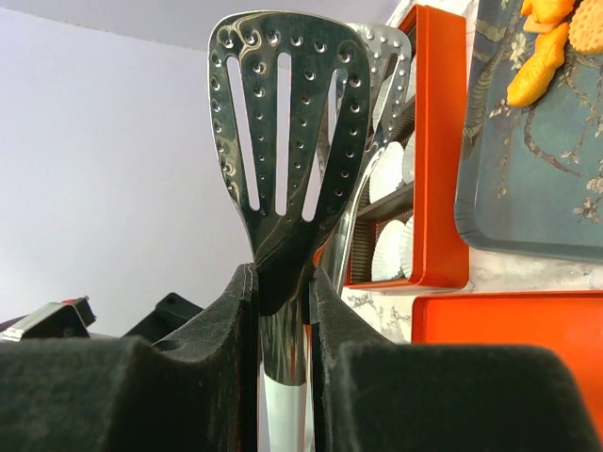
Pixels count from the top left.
How far off is the point at (188, 106) from whoever took this picture? Measure in mm.
Answer:
764
So how far away from us is the point at (423, 194) in this picture? Measure in mm.
Answer:
363
Which is further into the scene, the point at (556, 83) or the point at (442, 42)?
Answer:
point at (442, 42)
Where along the depth axis is the point at (402, 395), counting from the camera? Measure in mm.
Answer:
30
Where along the depth axis is the point at (122, 182), counting from the camera? Measure in mm.
Answer:
710
Need depth of the point at (497, 129) from the camera. Measure in mm.
Answer:
340
Calculate the distance from the point at (556, 83) to the point at (122, 182). Measure in mm.
Answer:
694
